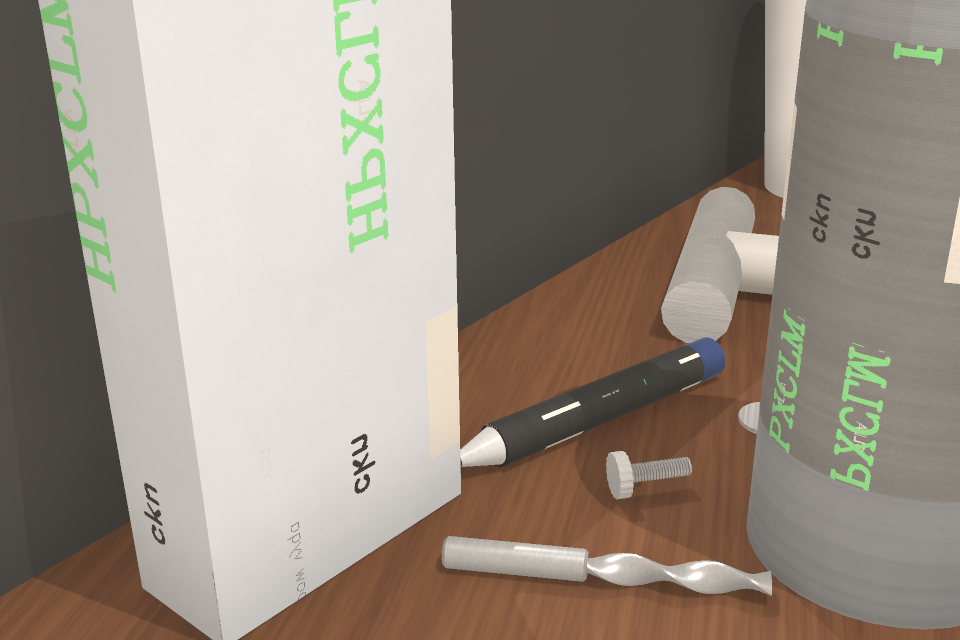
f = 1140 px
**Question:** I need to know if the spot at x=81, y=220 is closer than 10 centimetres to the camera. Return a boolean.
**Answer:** False

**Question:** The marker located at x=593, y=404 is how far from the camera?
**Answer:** 37.8 centimetres

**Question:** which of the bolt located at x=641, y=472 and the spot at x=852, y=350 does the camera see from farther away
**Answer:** The bolt located at x=641, y=472

